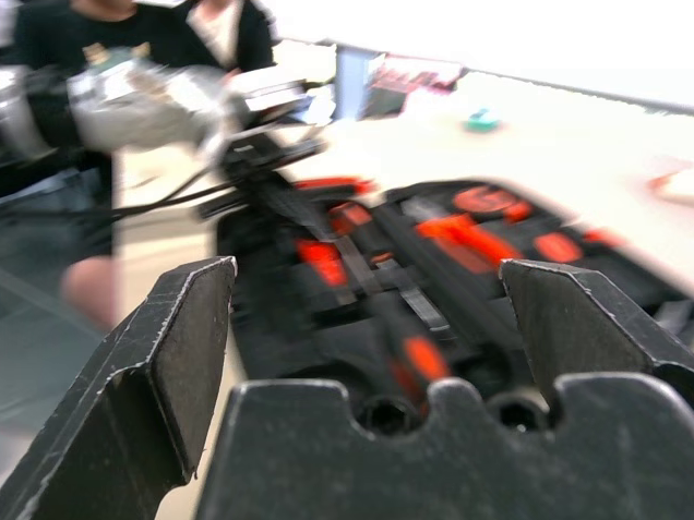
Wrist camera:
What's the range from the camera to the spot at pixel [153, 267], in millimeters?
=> I'd say 335 millimeters.
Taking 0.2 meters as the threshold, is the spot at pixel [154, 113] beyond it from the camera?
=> yes
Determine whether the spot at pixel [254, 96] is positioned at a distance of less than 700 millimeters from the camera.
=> yes
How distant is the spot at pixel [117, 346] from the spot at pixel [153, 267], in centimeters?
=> Straight line: 29.9 centimeters.
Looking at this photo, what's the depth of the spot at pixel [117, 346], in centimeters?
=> That's 6.2 centimeters.
